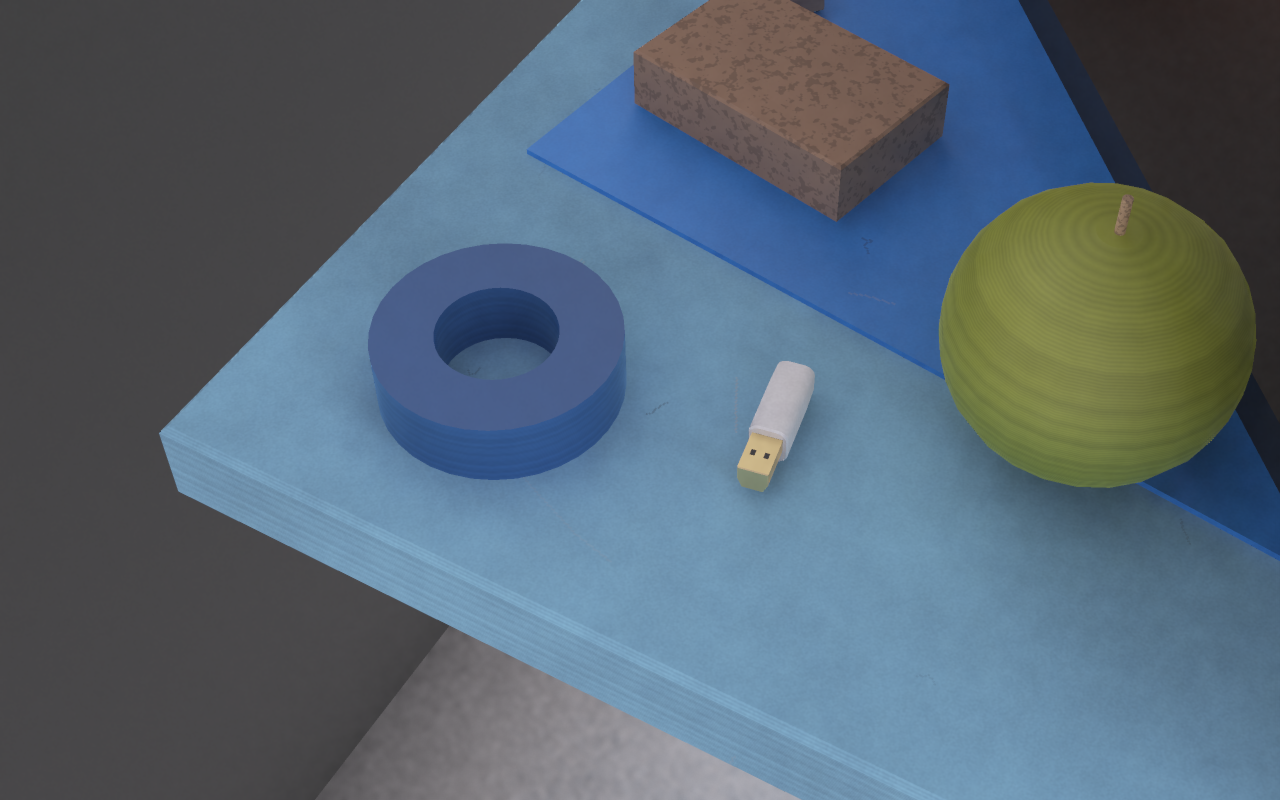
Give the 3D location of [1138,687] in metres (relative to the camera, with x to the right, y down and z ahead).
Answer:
(0.113, 0.065, 0.413)

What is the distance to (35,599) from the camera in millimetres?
1015

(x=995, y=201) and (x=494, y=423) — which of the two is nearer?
(x=494, y=423)

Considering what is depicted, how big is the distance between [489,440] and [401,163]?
2.529 feet

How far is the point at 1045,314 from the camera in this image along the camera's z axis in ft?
1.33

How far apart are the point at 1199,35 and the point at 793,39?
121 millimetres

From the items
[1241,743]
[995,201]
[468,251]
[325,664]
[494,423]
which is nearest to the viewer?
[1241,743]

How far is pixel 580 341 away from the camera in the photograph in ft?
1.51

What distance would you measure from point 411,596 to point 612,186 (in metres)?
0.14

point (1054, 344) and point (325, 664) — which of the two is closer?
point (1054, 344)

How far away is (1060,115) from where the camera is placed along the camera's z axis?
0.54 metres

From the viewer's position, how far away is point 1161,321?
401 mm

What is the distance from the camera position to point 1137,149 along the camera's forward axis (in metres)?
0.51

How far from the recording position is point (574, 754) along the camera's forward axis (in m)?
1.46

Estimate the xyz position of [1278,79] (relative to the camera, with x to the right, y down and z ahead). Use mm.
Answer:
(184, -92, 526)

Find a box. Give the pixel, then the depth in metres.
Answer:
(791, 98), 0.516 metres

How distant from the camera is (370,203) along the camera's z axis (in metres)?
1.17

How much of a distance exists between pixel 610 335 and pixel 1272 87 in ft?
0.69
